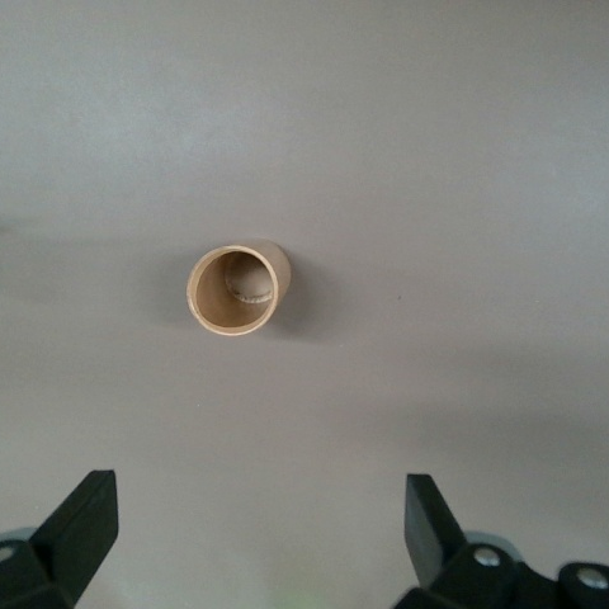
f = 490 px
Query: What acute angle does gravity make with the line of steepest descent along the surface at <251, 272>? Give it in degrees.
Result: 87 degrees
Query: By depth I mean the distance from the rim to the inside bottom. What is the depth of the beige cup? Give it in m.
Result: 0.115 m
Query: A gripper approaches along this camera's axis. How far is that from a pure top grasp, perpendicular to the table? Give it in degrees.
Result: 11 degrees
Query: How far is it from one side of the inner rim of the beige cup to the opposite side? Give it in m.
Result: 0.074 m
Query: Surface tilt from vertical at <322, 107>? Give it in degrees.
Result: 90 degrees
